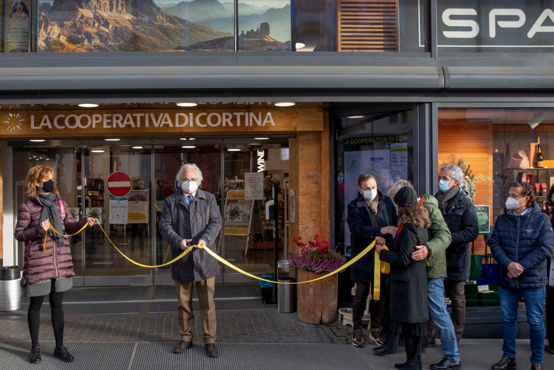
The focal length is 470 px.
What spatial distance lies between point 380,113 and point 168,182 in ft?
13.1

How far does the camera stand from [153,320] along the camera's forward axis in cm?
625

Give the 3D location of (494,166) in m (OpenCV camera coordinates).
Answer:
(3.03, -0.26, 6.67)

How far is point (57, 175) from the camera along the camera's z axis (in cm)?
815

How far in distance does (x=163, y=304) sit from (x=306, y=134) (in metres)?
3.28

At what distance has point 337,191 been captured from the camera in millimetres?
6711

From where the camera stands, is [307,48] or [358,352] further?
[307,48]

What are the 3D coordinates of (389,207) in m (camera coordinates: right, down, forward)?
(1.25, 0.25, 5.33)

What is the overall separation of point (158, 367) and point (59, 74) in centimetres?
343

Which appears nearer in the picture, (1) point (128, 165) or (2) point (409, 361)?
(2) point (409, 361)

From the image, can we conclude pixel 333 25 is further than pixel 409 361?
Yes

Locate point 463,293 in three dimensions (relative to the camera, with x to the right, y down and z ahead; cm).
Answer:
(200, 116, 520)

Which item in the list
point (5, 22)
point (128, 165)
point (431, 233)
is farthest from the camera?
point (128, 165)

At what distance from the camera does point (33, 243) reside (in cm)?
459

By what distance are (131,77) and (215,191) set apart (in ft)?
11.0

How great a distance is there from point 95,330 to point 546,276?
5.09 m

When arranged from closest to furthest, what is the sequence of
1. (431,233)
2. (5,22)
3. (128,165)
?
(431,233)
(5,22)
(128,165)

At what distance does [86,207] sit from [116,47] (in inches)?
131

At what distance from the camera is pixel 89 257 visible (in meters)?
8.30

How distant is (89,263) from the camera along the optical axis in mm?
8282

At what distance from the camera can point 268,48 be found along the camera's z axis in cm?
613

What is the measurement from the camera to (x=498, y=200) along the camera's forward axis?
6.59 metres

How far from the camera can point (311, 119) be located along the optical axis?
6.58 metres
